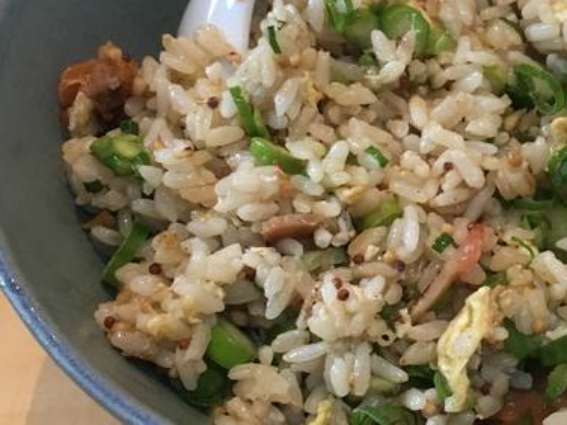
**What's the biggest dimension of the sliced green onion at (x=124, y=253) (m)? Just the number.**
0.014

